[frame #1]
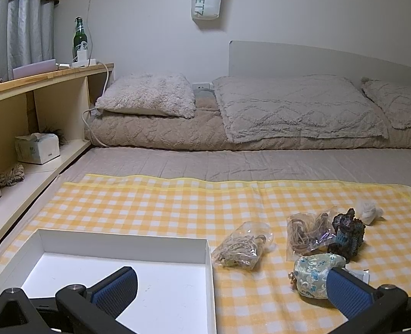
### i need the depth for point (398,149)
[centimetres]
Looks like 103.8 centimeters.

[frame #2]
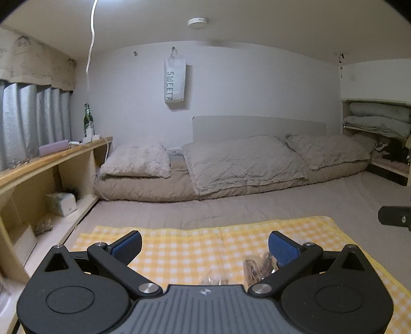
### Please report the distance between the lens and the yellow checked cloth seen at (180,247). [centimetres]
Approximately 58.3 centimeters.

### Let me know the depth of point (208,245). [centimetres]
Its depth is about 59.1 centimeters.

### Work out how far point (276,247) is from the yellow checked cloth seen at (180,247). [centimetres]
Just about 52.5 centimeters.

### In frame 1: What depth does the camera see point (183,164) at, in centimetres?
It's 90.3 centimeters away.

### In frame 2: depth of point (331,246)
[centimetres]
That's 50.5 centimeters.

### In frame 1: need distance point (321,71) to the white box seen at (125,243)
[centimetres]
About 128.7 centimeters.

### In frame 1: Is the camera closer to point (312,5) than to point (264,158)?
no

